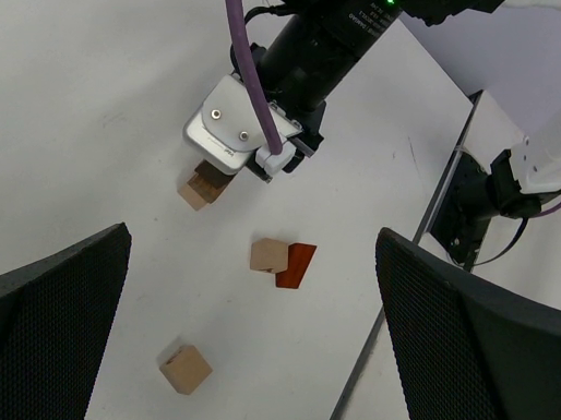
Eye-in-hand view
Moving the small block near (187, 369) over to the reddish-brown block near (301, 254) requires a horizontal shift in the frame to the right.
In image terms, the vertical direction the reddish-brown block near (301, 254) must move to reach the small block near (187, 369) is down.
